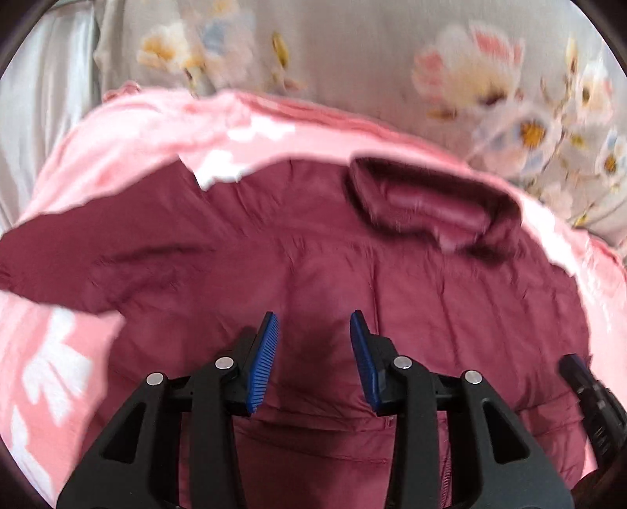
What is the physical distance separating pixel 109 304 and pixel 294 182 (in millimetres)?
222

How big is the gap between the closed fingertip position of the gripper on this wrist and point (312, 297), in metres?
0.04

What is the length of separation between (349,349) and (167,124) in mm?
409

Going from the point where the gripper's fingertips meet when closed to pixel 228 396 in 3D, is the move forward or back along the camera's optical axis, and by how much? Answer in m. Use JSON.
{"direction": "back", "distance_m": 0.069}

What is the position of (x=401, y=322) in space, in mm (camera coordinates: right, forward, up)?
(66, 168, -52)

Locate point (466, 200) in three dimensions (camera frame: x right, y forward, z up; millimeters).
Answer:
(199, 263, 68)

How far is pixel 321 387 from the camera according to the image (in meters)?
0.13

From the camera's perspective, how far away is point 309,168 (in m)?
0.27

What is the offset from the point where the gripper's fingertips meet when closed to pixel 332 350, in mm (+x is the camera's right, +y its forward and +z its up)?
(12, 16, -28)

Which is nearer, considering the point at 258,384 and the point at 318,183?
the point at 258,384

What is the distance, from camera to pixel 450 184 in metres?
0.26

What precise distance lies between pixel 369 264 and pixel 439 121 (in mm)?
314

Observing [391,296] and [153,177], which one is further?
[153,177]

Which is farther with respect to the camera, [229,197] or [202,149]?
[202,149]

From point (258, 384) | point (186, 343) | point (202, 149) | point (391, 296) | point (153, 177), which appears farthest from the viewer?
point (202, 149)

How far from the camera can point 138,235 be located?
0.578 feet

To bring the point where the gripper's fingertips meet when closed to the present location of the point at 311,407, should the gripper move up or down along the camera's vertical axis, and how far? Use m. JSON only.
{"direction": "down", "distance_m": 0.055}

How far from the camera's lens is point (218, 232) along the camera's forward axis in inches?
7.73

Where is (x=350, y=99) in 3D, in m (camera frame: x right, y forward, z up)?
(0.064, 0.352, 0.265)

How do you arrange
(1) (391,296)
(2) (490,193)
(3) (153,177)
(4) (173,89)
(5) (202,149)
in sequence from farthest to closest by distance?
(4) (173,89) → (5) (202,149) → (2) (490,193) → (3) (153,177) → (1) (391,296)

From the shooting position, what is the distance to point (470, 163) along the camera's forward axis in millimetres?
378

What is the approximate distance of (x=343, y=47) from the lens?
265 mm

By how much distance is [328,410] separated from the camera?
0.12 meters

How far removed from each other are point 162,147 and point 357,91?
1.060 ft

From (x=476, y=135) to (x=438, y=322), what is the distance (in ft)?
1.17

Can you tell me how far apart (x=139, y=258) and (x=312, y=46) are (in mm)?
380

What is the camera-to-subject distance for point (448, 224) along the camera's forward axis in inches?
9.75
